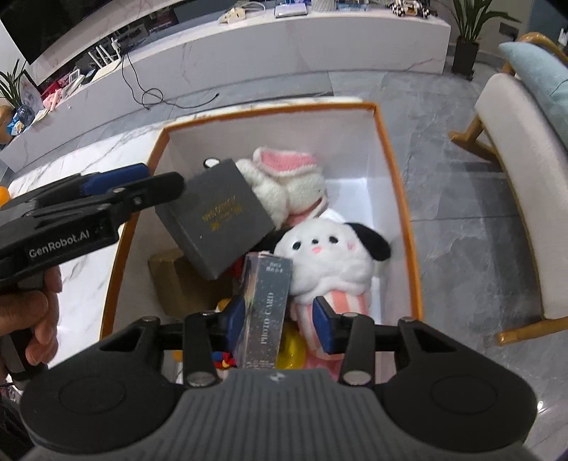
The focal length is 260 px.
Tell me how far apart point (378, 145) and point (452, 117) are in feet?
3.15

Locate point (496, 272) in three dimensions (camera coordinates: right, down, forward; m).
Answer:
(0.596, 0.106, 0.543)

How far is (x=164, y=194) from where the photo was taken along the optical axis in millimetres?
154

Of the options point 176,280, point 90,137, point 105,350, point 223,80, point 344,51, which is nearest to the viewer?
point 105,350

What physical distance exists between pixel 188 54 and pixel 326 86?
65.3 cm

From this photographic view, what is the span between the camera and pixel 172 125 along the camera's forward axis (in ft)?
0.75

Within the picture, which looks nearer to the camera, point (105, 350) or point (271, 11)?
point (105, 350)

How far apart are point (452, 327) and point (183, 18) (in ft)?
5.77

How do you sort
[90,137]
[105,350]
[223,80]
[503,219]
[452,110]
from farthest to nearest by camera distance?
[90,137], [223,80], [452,110], [503,219], [105,350]

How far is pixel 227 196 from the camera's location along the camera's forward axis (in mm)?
186

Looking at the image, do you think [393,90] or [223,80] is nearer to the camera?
[393,90]

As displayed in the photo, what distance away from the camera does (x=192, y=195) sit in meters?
0.17

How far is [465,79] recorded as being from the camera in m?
0.93

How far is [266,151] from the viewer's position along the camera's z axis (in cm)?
22.7

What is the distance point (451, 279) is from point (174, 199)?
667 millimetres

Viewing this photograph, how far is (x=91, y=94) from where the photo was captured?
1.05 m

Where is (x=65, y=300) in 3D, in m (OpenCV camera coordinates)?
(-0.313, 0.097, 0.284)

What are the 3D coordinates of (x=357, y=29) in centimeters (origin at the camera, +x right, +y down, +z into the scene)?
(33.3, -87.6, 84.3)

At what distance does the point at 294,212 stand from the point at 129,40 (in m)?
1.53

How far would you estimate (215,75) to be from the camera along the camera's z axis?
1087mm

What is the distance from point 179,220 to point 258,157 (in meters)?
0.09

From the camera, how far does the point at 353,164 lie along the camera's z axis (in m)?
0.27

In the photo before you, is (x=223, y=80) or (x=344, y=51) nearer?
(x=344, y=51)
